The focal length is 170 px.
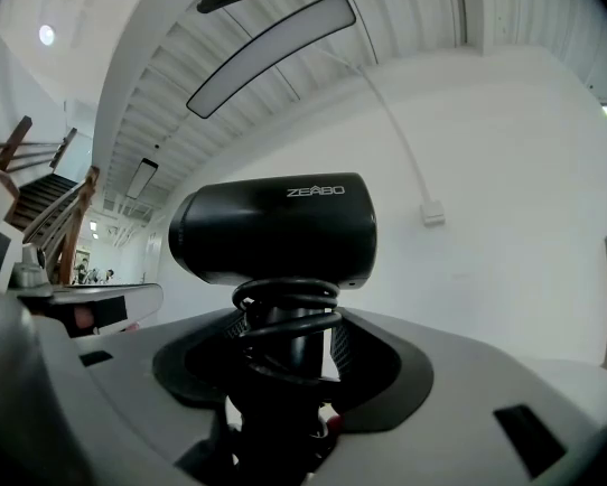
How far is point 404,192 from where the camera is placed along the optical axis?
0.675 metres

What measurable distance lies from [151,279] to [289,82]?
3.128 metres

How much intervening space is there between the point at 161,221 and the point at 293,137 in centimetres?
263.5

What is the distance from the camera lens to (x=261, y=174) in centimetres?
116.1

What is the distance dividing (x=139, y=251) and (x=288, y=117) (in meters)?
4.185

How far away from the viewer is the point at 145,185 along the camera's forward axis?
1.603 meters

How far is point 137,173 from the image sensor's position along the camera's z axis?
1347 millimetres

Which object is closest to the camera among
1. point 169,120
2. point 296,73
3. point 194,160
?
point 296,73

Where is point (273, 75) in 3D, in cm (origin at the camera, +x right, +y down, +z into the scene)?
(-20.8, -127.9, 92.3)

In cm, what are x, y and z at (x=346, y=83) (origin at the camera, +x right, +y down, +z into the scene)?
(34.7, -117.5, 93.0)

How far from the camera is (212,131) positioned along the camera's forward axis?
137.5cm

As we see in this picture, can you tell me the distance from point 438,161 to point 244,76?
3.728 ft

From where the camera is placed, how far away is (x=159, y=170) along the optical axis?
70.84 inches

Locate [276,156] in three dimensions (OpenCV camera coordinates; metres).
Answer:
(-0.197, -0.636, 1.128)

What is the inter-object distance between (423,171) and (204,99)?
135.5 centimetres

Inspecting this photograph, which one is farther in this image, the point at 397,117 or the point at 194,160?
the point at 194,160

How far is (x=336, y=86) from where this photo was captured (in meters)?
0.970

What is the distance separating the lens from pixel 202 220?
9.0cm

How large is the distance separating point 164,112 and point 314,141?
4.957ft

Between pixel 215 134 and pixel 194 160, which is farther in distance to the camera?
pixel 194 160

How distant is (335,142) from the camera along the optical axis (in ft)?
2.938

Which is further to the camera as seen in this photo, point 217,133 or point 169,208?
point 169,208

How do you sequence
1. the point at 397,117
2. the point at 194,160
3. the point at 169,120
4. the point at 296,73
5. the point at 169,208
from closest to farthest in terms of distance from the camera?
the point at 397,117 → the point at 296,73 → the point at 169,120 → the point at 194,160 → the point at 169,208
